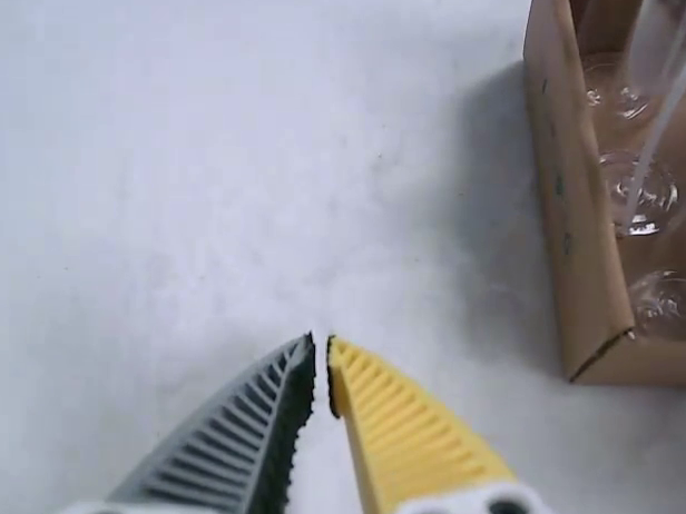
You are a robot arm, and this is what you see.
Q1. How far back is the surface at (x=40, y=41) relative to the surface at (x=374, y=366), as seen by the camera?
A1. Approx. 153 mm

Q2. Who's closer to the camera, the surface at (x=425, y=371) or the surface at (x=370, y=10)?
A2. The surface at (x=425, y=371)

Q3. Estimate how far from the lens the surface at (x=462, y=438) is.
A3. Approx. 94 mm

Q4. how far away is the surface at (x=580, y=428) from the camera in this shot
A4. Approx. 157 mm

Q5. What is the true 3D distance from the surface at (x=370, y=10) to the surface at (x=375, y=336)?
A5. Approx. 171 mm

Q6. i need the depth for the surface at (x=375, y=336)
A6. Approx. 178 mm

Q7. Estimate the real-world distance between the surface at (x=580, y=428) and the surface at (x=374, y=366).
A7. Approx. 82 mm

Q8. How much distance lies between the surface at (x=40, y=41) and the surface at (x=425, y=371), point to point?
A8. Approx. 266 mm

